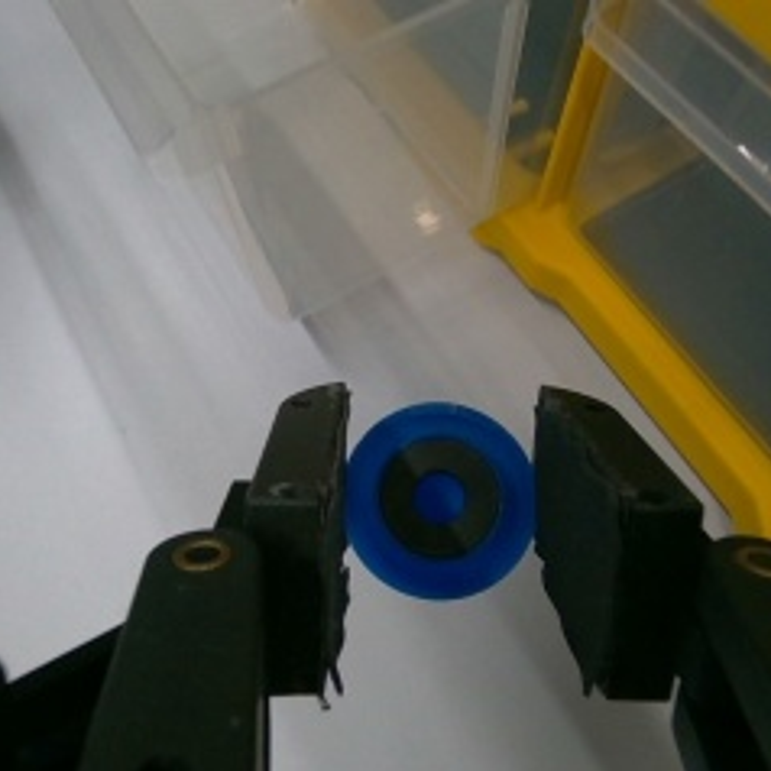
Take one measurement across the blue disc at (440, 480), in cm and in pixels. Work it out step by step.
Physical size ~ 2.4 cm
Edge pixels: (440, 403), (440, 597)
Size in pixels = 597 - 403 = 194 px
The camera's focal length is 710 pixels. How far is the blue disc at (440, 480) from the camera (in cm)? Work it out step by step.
Distance from the camera = focal length * physical size / size in pixels = 710 * 2.4 / 194 = 8.8 cm
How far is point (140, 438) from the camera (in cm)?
20.8
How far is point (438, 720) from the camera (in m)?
0.175
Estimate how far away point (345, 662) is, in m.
0.181
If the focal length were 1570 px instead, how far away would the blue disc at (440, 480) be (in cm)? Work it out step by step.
Distance from the camera = focal length * physical size / size in pixels = 1570 * 2.4 / 194 = 19.4 cm
